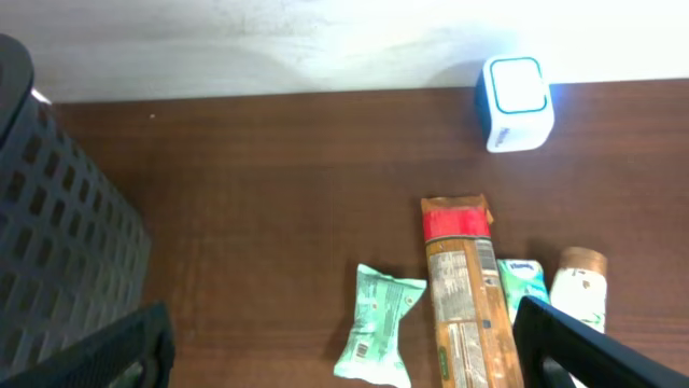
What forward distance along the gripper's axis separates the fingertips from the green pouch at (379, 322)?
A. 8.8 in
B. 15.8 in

A

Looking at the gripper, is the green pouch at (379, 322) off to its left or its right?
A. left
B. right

B

